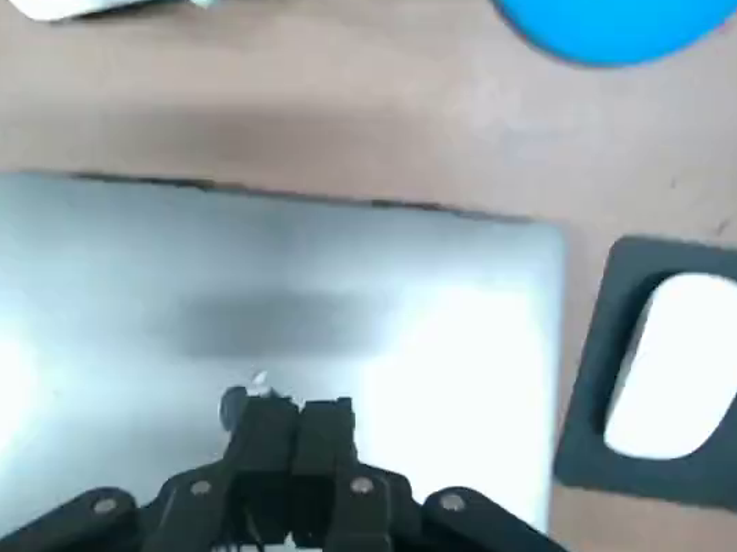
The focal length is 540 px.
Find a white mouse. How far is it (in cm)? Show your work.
Position in the image: (683, 365)
Opposite edges: (653, 459), (714, 276)
Span in the image = sqrt((714 - 653)**2 + (459 - 276)**2) = 193 px
Real span ~ 11.0 cm
Depth = focal length * real span / span in the image = 540 * 11.0 / 193 = 30.8 cm
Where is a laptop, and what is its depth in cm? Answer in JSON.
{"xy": [127, 302], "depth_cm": 26.6}
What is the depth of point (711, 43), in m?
0.266
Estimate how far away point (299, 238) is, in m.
0.268
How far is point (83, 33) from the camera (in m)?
0.285
